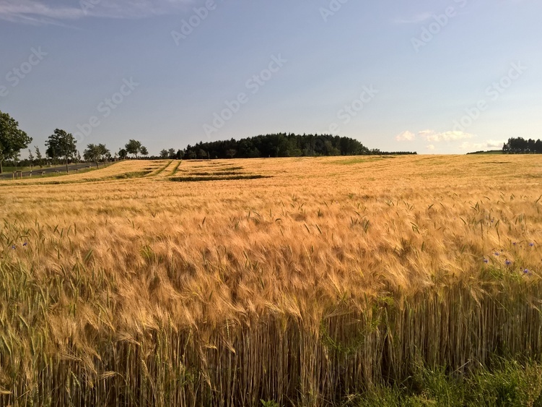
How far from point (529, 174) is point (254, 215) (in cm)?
2657

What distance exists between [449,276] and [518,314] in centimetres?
66

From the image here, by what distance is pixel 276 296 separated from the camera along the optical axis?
2.31m

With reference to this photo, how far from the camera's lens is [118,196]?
15.2 meters

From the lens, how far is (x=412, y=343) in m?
2.35

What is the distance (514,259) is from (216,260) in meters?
2.93

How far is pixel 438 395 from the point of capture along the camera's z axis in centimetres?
200

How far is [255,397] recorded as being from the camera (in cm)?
208

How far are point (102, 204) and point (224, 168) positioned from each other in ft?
105

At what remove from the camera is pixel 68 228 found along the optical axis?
485cm

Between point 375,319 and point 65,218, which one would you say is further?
point 65,218

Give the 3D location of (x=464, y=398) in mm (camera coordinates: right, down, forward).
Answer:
(1289, 1296, 2042)

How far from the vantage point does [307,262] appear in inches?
118

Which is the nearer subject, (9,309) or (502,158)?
(9,309)

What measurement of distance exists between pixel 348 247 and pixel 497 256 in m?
1.45

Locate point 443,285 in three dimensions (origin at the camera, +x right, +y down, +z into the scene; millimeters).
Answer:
(1387, 654, 2471)

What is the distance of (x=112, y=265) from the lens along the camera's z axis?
3.09m

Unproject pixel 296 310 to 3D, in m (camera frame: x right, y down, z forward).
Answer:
(0.18, 0.72, 2.14)

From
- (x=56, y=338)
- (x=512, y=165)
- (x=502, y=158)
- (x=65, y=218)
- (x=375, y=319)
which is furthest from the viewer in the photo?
(x=502, y=158)

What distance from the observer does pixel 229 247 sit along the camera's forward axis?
11.7 ft

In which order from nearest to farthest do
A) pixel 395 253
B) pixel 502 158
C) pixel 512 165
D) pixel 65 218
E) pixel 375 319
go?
pixel 375 319, pixel 395 253, pixel 65 218, pixel 512 165, pixel 502 158

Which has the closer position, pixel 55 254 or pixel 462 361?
pixel 462 361

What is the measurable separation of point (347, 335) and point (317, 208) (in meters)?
5.32
